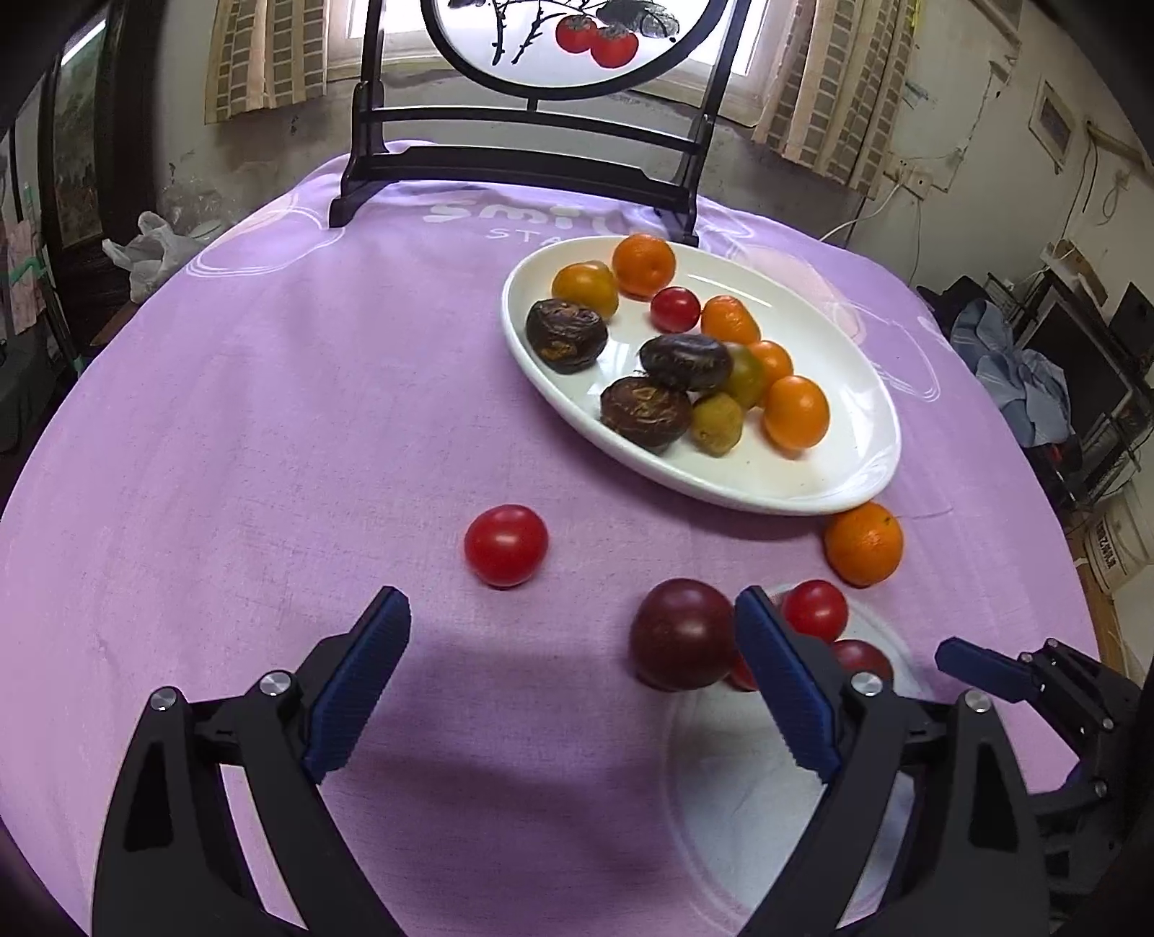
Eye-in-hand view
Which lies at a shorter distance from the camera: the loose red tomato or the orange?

the loose red tomato

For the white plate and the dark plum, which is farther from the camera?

the white plate

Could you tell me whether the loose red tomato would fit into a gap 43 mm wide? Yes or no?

yes

